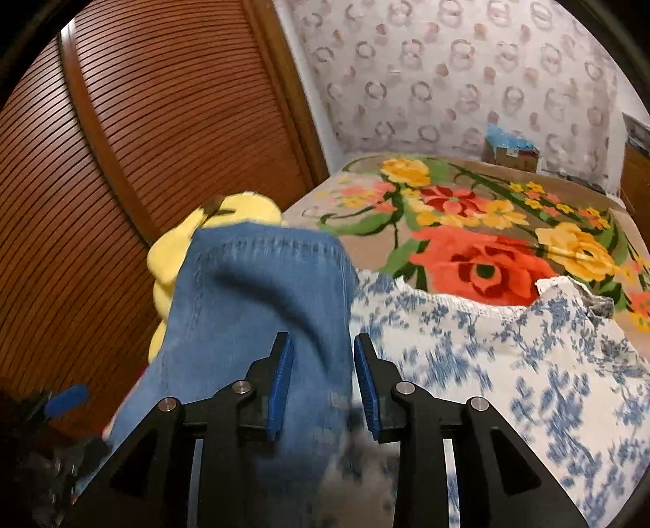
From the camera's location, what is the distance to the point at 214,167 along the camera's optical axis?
60.8 centimetres

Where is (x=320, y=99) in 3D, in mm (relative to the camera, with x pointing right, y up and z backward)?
(-21, 1289, -1492)

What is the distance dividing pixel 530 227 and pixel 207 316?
27.92 inches

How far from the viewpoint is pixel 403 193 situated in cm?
70.2

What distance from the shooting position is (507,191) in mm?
617

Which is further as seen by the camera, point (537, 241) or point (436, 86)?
point (436, 86)

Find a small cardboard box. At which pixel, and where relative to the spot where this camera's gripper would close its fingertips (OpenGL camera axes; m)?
(512, 152), offset (1.014, 0.710, -0.815)

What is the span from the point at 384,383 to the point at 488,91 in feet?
5.57

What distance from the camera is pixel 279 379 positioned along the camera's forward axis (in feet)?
0.28

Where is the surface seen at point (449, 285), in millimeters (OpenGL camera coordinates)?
(226, -14, -414)

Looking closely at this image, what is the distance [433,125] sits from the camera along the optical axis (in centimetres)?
127.5

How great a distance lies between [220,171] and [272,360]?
687mm

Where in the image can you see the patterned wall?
[467,73]

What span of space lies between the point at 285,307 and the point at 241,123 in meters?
0.75

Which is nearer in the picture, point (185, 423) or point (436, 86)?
point (185, 423)

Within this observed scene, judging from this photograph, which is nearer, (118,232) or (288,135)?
(118,232)

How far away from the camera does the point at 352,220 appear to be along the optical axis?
0.63m

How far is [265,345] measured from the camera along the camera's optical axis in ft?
0.38

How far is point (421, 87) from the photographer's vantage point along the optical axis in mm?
1129

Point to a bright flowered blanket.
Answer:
[479, 244]
